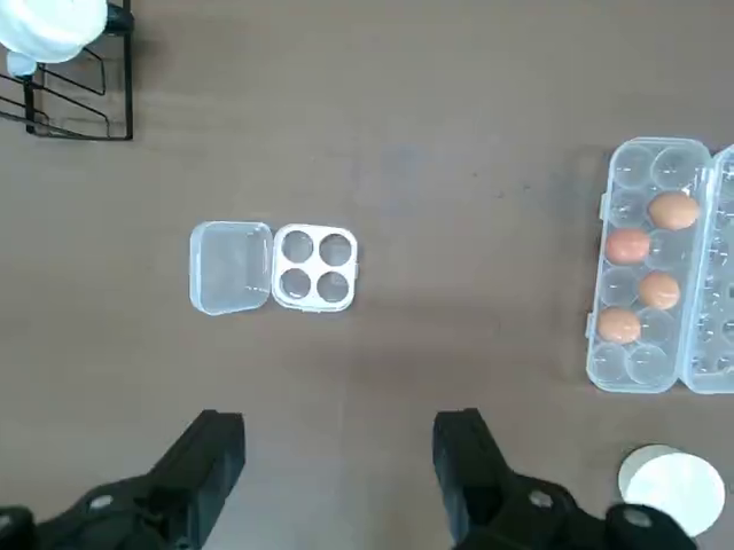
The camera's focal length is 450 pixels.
Tell me how far into the scene point (286, 437) sits, measured from the camera.
Approximately 0.610 meters.
How far from the camera would you say point (490, 141) is?
Estimated at 0.543 meters.
distance camera point (48, 375)
Somewhere near 0.611 meters.
How far do you reckon point (490, 141) is from point (286, 437)?
I'd say 0.473 meters.
